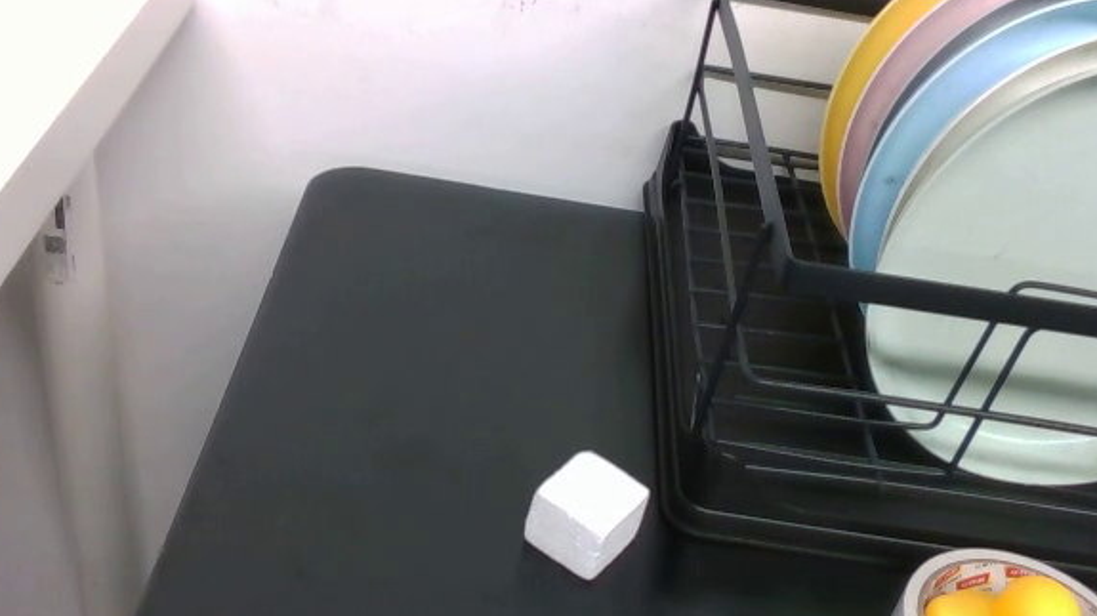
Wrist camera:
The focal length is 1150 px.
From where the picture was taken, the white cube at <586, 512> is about 45.2 cm away.
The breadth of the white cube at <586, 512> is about 4.2 cm.
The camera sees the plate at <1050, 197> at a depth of 50.0 cm.
